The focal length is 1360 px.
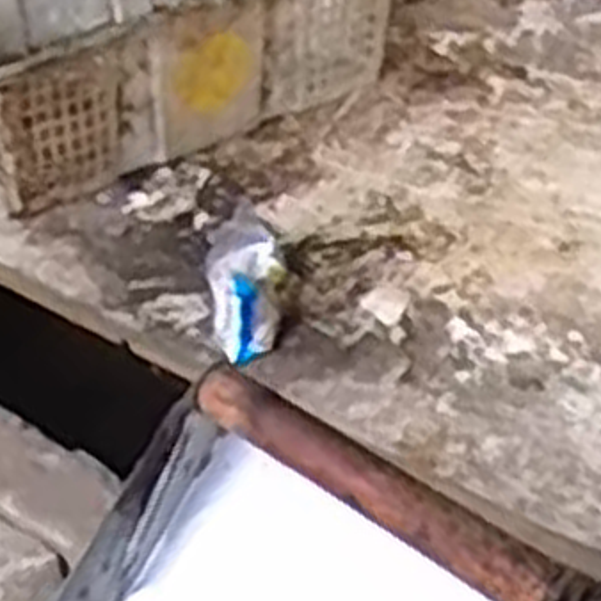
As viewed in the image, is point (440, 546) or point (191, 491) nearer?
point (440, 546)

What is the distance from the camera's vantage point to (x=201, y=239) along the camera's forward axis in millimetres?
1172

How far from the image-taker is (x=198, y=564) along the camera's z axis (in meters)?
0.978

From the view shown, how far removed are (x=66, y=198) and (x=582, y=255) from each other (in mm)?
461

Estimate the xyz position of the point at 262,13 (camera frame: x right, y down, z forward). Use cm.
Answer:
(-3.5, -26.9, 126.1)

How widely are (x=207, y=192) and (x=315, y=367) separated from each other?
27.0 centimetres

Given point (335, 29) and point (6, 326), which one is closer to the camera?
point (335, 29)

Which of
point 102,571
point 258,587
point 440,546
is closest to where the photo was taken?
point 440,546

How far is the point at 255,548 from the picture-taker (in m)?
0.979

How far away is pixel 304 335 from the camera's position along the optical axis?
3.548 ft

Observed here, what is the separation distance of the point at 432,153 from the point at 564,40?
0.272 m

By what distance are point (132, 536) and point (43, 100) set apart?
670 mm

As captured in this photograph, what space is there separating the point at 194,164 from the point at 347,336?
0.295 metres

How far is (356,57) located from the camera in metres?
1.388

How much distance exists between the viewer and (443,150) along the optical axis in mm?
1306

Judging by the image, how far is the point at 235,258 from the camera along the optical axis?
3.562 feet

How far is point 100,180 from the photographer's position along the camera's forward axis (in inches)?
49.29

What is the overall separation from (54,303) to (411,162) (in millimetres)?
366

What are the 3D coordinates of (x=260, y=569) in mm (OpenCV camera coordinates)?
(-29, 189, 982)

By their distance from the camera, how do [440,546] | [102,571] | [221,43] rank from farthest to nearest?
[221,43] → [102,571] → [440,546]

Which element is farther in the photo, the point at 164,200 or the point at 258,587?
the point at 164,200

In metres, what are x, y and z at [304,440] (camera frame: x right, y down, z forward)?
(0.001, 0.053, 0.532)

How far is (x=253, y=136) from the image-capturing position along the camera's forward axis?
1327 millimetres
